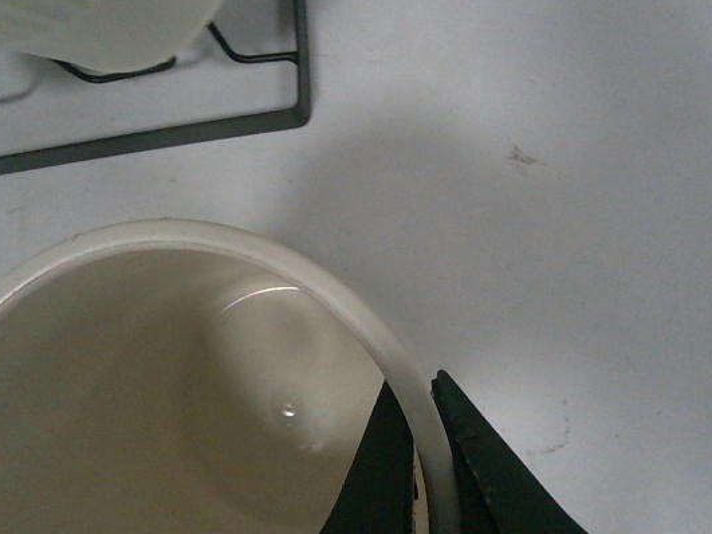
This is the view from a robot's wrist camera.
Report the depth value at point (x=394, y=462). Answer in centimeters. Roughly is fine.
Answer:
7 cm
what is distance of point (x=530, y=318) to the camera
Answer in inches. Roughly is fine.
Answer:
7 in
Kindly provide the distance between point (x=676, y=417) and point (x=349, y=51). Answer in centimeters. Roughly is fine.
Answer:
17 cm
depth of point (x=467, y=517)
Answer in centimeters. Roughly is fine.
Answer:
7 cm
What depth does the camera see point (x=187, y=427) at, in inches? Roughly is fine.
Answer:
6 in
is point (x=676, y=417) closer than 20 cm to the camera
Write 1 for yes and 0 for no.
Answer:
1
